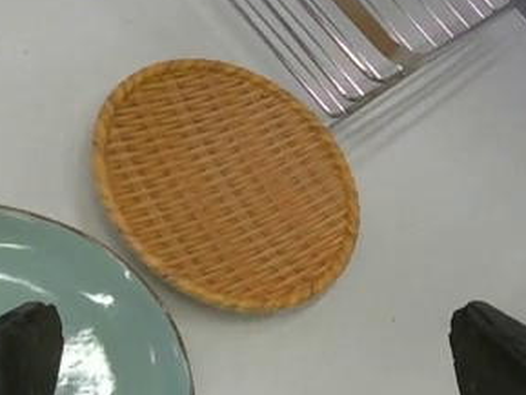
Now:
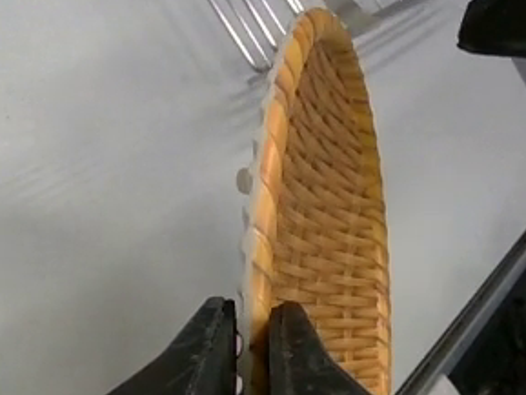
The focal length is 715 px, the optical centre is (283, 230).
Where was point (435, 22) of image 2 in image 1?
[493, 56]
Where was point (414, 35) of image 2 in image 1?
[474, 69]
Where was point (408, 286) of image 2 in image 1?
[495, 287]
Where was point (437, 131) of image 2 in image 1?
[507, 150]
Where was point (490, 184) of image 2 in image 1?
out of view
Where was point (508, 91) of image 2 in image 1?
out of view
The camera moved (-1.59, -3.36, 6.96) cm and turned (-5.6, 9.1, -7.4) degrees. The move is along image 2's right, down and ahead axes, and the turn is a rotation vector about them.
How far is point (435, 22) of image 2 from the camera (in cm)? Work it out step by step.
In image 1: (493, 56)
Lens distortion: small
Without the rotation = (493, 56) rotated by (5.6, -9.1, 7.4) degrees = (403, 9)
Disparity in x = 403 - 435 = -32 px
Pixels from centre = 403 - 283 = 120 px
Depth = (focal length · move right - pixels from centre · move ahead) / disparity = (715 · (-1.59) - 120 · 6.96) / (-32) = (-1136.85 - 835.2) / (-32) = -1972.05 / (-32) = 61.6 cm
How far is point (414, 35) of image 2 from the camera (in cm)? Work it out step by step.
In image 1: (474, 69)
Lens distortion: small
Without the rotation = (474, 69) rotated by (5.6, -9.1, 7.4) degrees = (383, 19)
Disparity in x = 383 - 414 = -31 px
Pixels from centre = 383 - 283 = 100 px
Depth = (focal length · move right - pixels from centre · move ahead) / disparity = (715 · (-1.59) - 100 · 6.96) / (-31) = (-1136.85 - 696) / (-31) = -1832.85 / (-31) = 59.1 cm
